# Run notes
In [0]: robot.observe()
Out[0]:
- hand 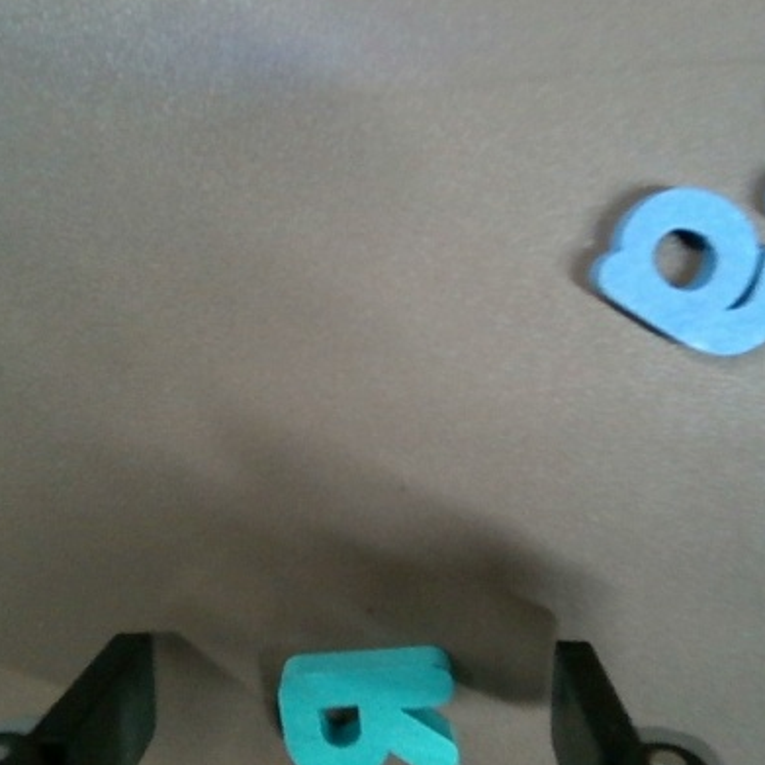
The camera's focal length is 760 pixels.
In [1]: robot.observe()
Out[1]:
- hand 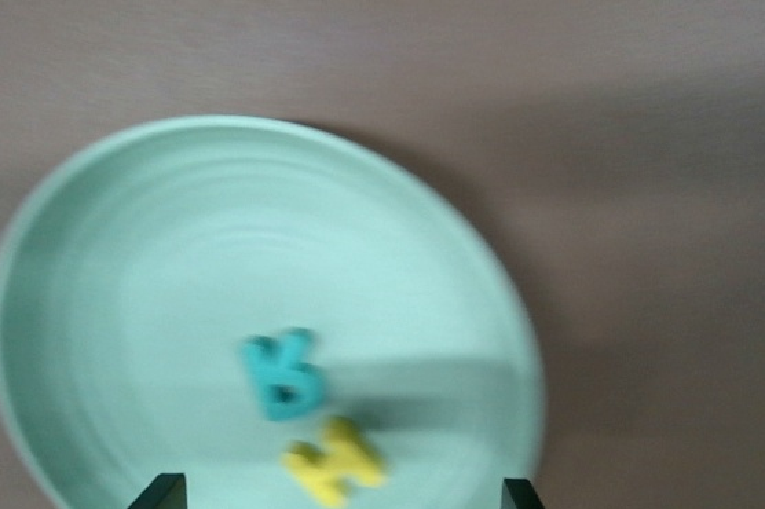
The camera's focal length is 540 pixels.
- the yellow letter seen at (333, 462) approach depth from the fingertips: 1.8 inches
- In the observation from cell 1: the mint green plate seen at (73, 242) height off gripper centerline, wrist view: 3.2 inches up
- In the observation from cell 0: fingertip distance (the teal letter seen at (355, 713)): 0.5 inches
